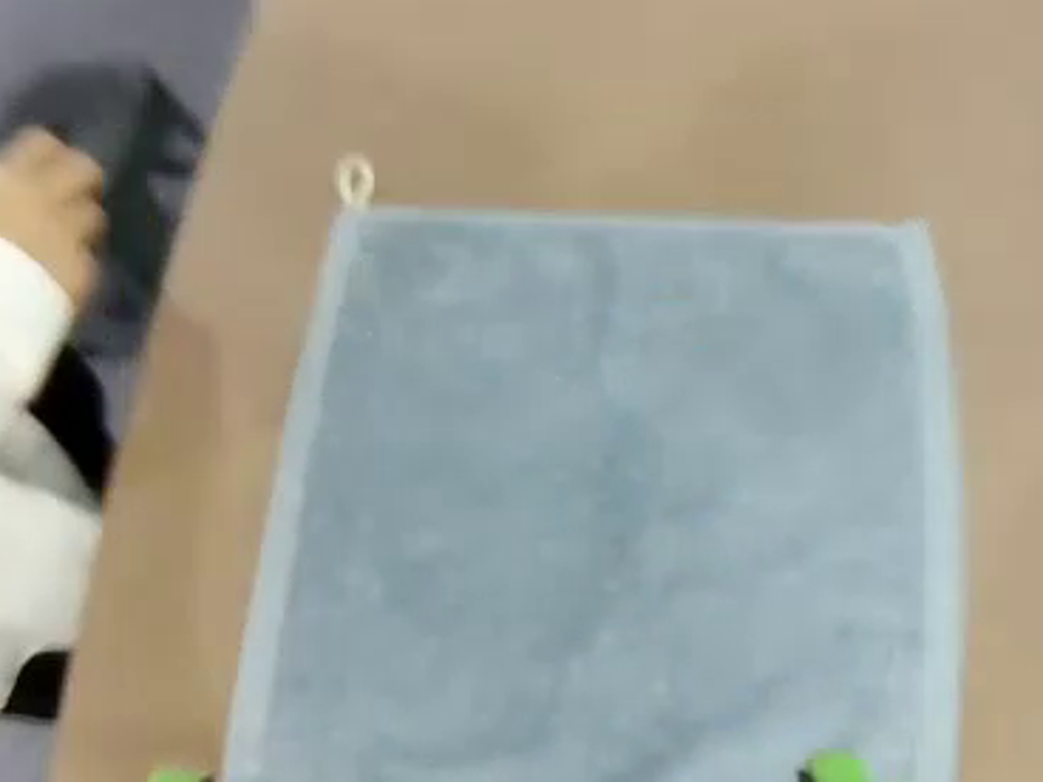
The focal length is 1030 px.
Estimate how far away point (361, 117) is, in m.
0.627
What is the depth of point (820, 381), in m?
0.515
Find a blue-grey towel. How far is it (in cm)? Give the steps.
Location: (607, 559)
Edges: (274, 496), (955, 548)
Size in the image = √((955 − 274)² + (548 − 496)²) = 683 px
Physical size ≈ 34.9 cm
Depth = focal length × physical size ÷ size in the image = 1030 × 34.9 ÷ 683 = 52.6 cm
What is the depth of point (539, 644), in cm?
48.7
